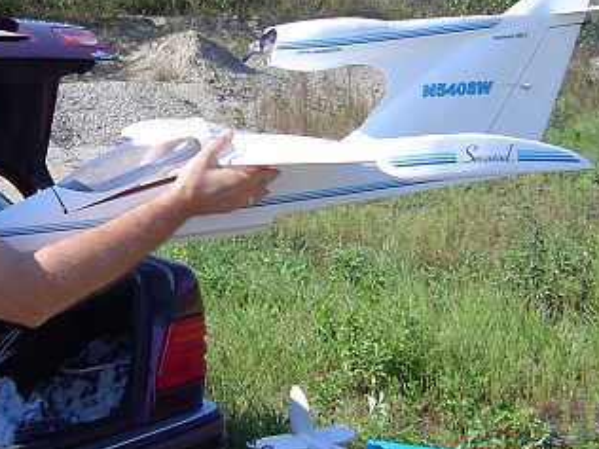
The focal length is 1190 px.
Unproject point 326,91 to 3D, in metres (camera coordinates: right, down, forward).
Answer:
(0.34, -1.66, 14.88)

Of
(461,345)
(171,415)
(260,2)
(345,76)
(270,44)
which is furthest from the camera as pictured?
(260,2)

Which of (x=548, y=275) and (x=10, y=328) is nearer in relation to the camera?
(x=10, y=328)

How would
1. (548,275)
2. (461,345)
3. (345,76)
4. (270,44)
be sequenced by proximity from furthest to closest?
(345,76) > (548,275) > (461,345) > (270,44)

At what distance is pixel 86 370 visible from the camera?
12.9 ft

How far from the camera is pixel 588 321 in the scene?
6455 mm

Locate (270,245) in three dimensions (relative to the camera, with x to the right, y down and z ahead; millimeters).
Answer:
(-204, 144, 8198)

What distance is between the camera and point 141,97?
15436mm

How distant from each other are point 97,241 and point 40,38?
1.89 metres

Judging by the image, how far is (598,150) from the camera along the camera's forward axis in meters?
12.0

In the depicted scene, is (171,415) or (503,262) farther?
(503,262)

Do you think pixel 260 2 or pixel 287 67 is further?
pixel 260 2

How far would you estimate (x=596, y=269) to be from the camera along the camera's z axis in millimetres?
6996

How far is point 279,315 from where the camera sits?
6333 millimetres

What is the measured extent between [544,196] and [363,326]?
15.2 ft

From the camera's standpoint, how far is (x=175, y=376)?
3739 millimetres

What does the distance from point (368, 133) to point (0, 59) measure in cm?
169

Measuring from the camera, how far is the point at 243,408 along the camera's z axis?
5172 millimetres

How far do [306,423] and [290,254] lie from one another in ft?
10.8

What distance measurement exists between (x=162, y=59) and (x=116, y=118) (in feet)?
8.97

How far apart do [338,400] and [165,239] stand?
3346 mm

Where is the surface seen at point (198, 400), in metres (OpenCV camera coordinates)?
(-0.33, 0.57, 3.83)

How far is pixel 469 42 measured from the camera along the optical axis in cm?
506
